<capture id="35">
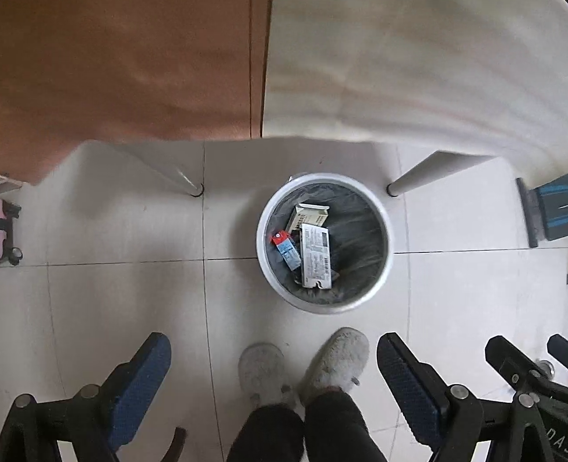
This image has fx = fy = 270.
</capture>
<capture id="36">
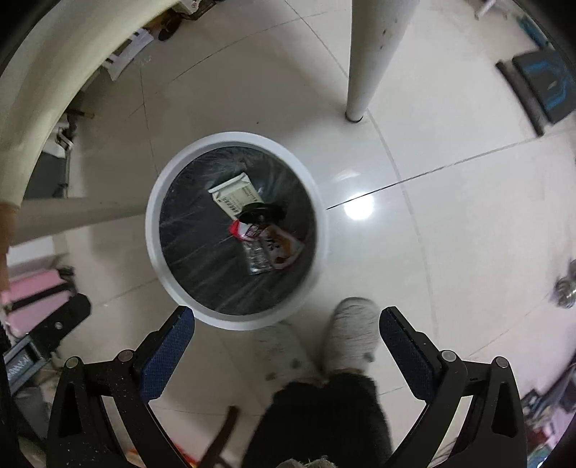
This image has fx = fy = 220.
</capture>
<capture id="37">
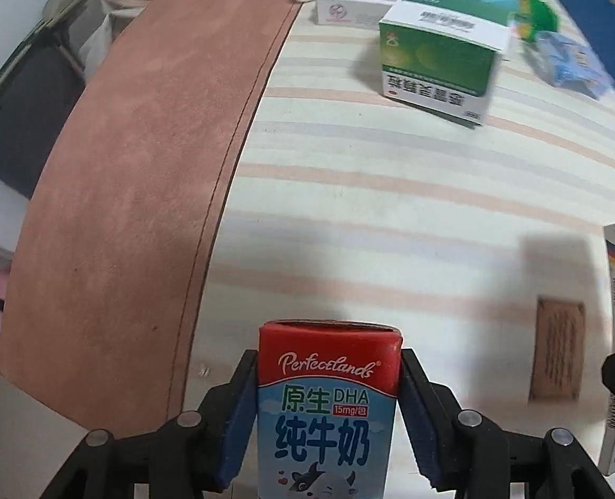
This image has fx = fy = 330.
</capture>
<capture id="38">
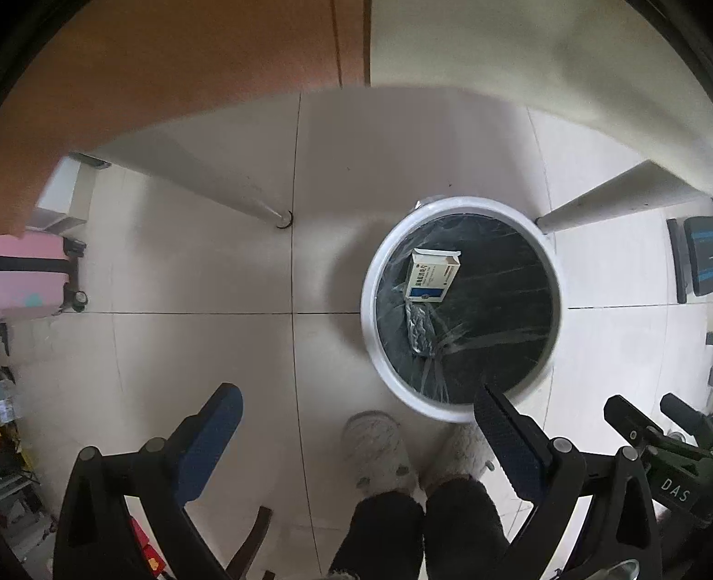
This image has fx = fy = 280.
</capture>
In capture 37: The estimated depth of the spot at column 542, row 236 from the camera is 20.0 cm.
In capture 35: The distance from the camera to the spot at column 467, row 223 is 78.7 cm.
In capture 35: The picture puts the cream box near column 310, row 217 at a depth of 61.6 cm.
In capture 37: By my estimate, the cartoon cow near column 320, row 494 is 8.7 cm from the camera.
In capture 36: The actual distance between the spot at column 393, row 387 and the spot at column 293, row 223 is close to 58.4 cm.
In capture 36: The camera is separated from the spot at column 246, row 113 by 48.3 cm.
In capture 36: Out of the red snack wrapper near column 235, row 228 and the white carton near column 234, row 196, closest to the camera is the white carton.
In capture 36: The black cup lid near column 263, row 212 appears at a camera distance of 42.5 cm.
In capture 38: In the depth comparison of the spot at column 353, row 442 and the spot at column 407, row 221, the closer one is the spot at column 407, row 221.
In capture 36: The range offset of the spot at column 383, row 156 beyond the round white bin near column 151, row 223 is 15.7 cm.
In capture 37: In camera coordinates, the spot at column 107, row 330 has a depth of 21.1 cm.
